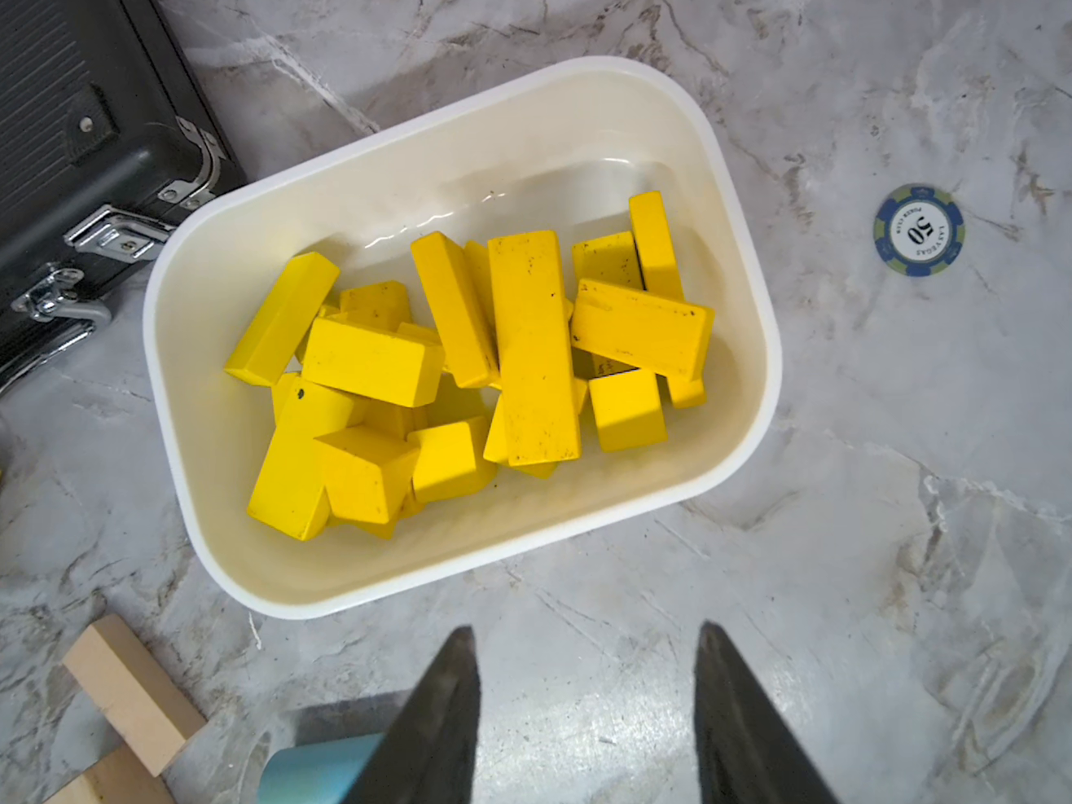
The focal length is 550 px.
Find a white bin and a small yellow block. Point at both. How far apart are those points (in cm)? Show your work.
White bin: pixel (537, 155), depth ≈ 26.1 cm
Small yellow block: pixel (380, 365), depth ≈ 22.4 cm
Gap in the image plane ≈ 11.0 cm
Depth gap = 26.1 - 22.4 = 3.7 cm
Distance = √(gap in the image plane² + depth gap²) = √(11.0² + 3.7²) = 11.6 cm
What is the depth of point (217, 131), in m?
0.28
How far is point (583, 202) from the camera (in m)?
0.27
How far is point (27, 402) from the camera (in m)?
0.30
